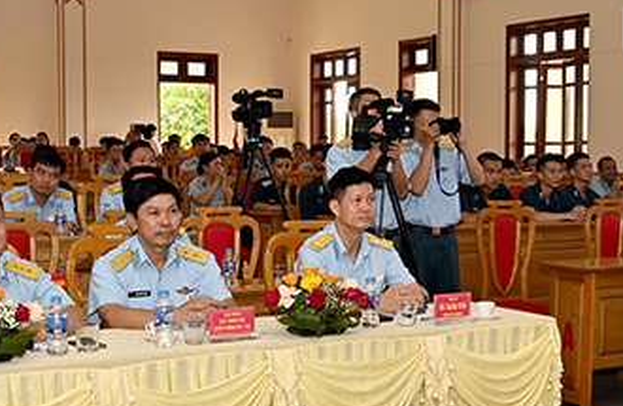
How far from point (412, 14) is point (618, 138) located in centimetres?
368

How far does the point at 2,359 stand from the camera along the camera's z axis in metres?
2.59

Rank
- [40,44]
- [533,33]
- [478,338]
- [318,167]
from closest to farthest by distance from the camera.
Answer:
1. [478,338]
2. [318,167]
3. [533,33]
4. [40,44]

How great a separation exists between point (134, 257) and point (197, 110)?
39.2 ft

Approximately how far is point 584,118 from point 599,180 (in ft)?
5.03

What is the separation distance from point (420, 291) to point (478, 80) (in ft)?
30.1

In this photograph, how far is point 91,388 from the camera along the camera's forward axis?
2553mm

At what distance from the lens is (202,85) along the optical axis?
15.3m

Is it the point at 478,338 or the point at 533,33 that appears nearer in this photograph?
the point at 478,338

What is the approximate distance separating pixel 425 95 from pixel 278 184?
506 cm

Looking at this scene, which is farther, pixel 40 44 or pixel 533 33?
pixel 40 44

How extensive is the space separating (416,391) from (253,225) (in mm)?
1988

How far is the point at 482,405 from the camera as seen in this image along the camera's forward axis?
3.06m

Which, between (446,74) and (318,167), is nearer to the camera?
(318,167)

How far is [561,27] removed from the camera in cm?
1094

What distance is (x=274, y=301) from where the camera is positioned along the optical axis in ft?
10.7

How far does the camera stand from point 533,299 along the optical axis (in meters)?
6.24

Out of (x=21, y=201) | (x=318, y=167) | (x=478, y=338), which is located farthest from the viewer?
(x=318, y=167)

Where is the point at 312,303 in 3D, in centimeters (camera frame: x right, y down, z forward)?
(0, 27, 292)

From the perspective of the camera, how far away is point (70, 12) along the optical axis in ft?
46.8

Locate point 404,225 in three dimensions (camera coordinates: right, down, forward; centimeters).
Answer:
(42, 10, 489)

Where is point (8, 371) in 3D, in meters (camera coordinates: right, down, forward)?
(-0.68, 0.38, 2.51)

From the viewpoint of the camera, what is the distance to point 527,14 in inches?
446
